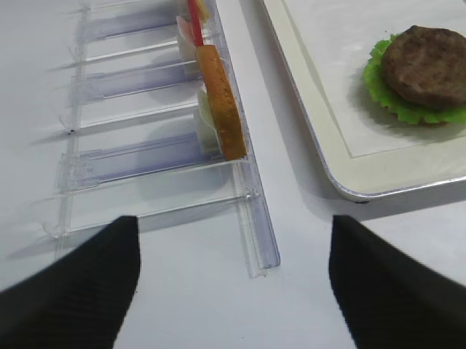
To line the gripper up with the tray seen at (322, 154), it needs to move 8.3 cm right.
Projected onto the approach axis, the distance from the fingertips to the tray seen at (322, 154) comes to 20.2 cm.
